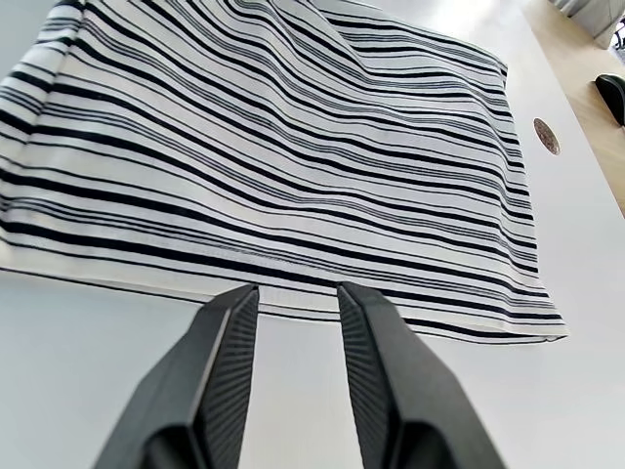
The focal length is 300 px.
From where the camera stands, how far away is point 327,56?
209 mm

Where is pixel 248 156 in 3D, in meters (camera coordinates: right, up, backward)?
(-0.034, 0.055, -0.163)

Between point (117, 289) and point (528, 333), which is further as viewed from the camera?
point (528, 333)

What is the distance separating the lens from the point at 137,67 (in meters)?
0.137

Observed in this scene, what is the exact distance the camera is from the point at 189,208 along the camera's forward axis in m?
0.133

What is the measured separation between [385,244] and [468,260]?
0.062 m

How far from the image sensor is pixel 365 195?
0.608 feet

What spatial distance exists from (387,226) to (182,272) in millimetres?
119

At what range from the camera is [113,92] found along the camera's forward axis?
12.7 cm

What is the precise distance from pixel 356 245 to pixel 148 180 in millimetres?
109

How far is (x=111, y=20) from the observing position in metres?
0.133

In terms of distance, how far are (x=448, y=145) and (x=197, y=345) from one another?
0.222 meters

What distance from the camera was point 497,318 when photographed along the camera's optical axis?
19.2 centimetres

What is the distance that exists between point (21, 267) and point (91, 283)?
22mm

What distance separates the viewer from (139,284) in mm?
121

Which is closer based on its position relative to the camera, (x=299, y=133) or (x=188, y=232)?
(x=188, y=232)

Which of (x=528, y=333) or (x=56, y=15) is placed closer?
(x=56, y=15)

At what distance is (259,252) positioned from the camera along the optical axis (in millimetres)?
146

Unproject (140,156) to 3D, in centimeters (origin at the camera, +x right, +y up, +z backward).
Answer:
(-7.2, 4.3, -12.7)

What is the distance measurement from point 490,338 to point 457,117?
0.534 feet

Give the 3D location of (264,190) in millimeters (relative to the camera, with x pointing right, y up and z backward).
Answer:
(-25, 36, -161)
